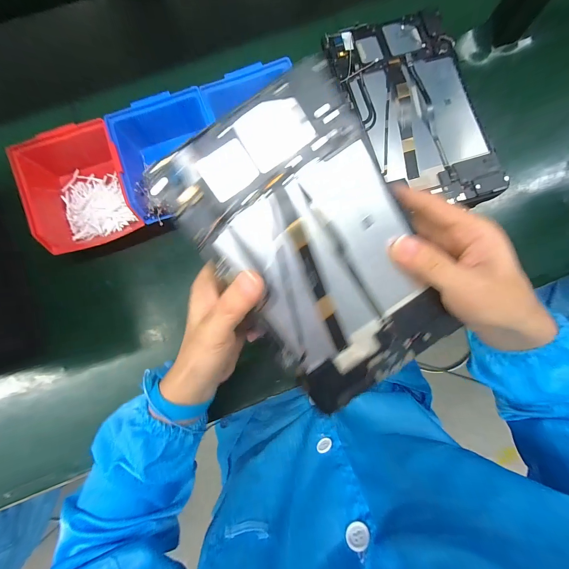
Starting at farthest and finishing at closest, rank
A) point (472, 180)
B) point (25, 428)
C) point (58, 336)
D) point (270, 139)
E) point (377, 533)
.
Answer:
point (58, 336), point (25, 428), point (472, 180), point (377, 533), point (270, 139)

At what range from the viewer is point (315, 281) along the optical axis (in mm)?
207

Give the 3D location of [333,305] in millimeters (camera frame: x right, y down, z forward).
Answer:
(40, 17, 212)

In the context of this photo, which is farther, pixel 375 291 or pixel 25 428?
pixel 25 428

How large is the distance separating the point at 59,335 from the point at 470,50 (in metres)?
0.761

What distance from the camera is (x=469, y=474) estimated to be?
24.7 cm

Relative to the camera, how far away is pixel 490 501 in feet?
0.713

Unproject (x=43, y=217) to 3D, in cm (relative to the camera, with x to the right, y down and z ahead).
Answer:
(-29.3, -8.2, 31.6)

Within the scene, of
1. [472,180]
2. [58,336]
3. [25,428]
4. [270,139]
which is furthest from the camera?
[58,336]

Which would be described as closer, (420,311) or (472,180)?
(420,311)

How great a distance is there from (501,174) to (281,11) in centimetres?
98.6

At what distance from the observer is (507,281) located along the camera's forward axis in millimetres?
194

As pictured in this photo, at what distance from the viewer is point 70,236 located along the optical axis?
1.145 ft

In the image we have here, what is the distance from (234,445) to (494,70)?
74.3cm

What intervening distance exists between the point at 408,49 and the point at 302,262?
0.313m

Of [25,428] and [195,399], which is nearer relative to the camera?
[195,399]

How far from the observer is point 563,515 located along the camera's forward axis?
0.189 meters

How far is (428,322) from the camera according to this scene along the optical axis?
21.9 centimetres

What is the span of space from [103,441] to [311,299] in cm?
23.5

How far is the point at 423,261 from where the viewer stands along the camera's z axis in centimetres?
19.8

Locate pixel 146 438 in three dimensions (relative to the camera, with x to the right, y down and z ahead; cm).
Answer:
(-12.0, 13.4, 22.6)

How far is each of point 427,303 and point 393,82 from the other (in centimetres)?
26.6

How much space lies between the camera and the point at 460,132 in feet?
0.990
